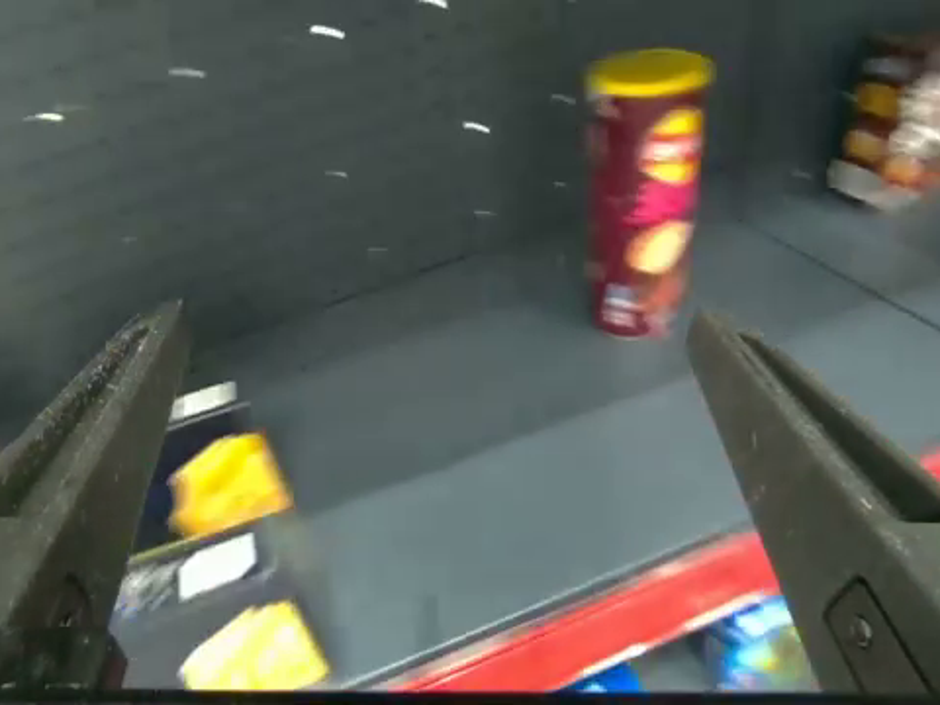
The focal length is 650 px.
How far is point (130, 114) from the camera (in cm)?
41.1
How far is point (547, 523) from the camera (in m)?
0.421
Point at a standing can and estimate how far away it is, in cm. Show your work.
Pixel: (653, 187)
Edge pixels: (649, 49), (649, 335)
Size in pixels = 335 − 49 = 286 px
True size ≈ 21.6 cm
Distance = focal length × true size / size in pixels = 650 × 21.6 / 286 = 49.1 cm
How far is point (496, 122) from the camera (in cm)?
50.2
